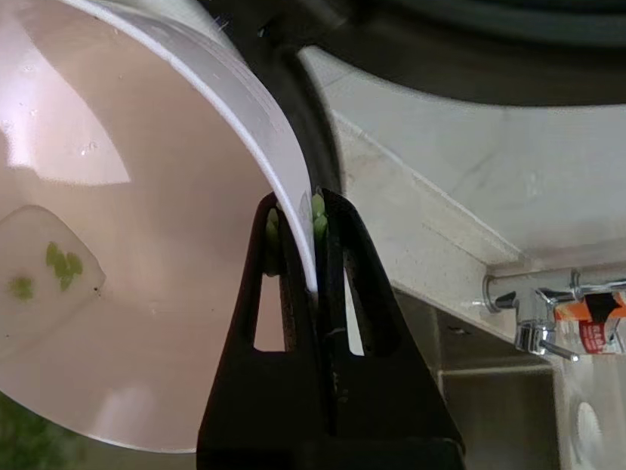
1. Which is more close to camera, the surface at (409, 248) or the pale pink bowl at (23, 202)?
the pale pink bowl at (23, 202)
